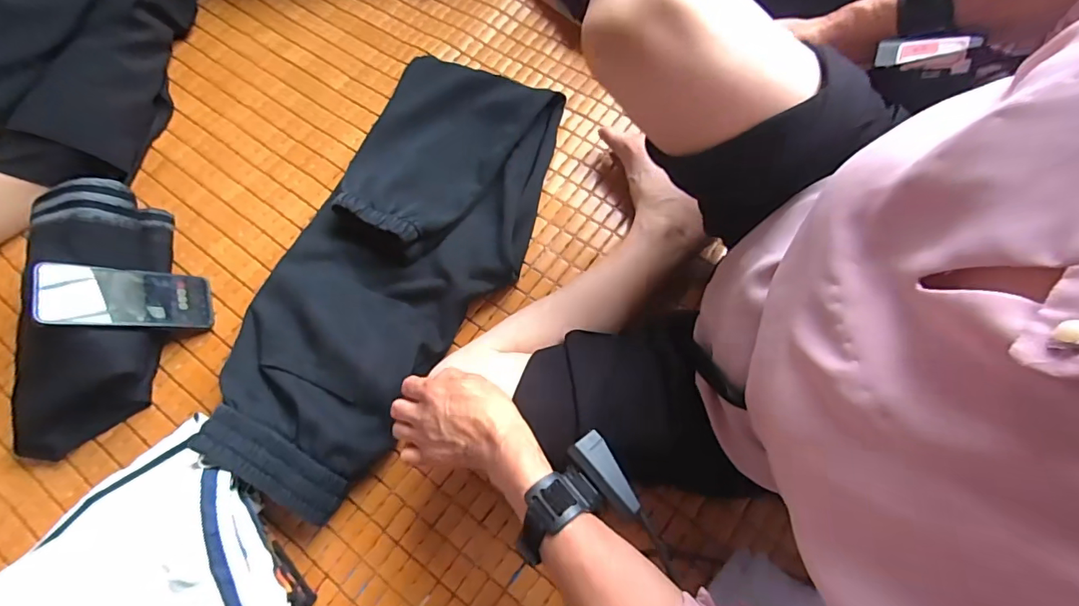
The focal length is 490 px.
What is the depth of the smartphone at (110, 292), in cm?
58.2
